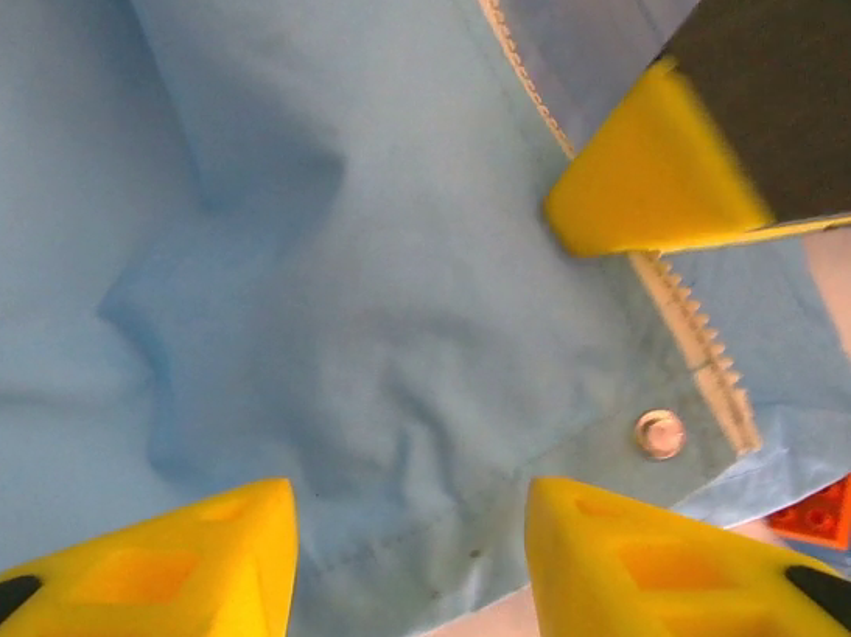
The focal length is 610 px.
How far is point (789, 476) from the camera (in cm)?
26.0
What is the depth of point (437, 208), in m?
0.143
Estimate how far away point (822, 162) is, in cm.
10.3
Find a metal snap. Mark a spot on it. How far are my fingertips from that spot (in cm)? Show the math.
Where the fingertips would meet: at (410, 509), depth: about 9.4 cm
Metal snap: at (660, 434), depth: about 12.9 cm
Forward = object depth - fingertip depth = 12.9 - 9.4 = 3.5 cm
Right of the fingertips: about 5.4 cm
Down from the fingertips: about -0.2 cm
Straight-line distance = sqrt(forward^2 + right^2 + down^2) = sqrt(3.5^2 + 5.4^2 + (-0.2)^2) = 6.4 cm
